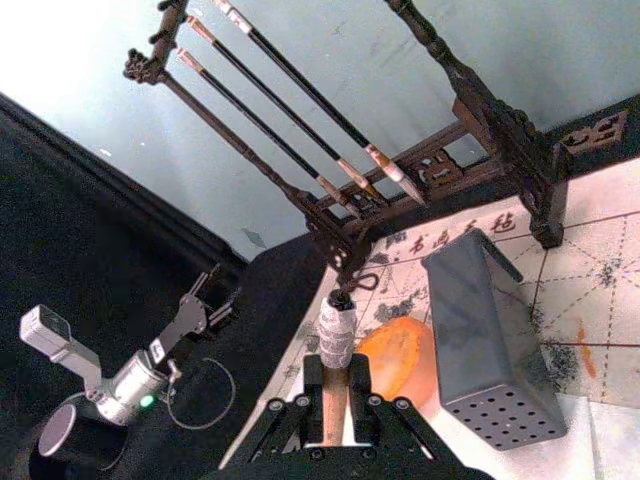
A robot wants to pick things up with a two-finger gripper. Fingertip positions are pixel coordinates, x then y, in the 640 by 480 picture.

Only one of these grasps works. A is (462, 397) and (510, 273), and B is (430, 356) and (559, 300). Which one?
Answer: B

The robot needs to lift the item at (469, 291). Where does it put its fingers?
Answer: [[431, 354], [554, 294]]

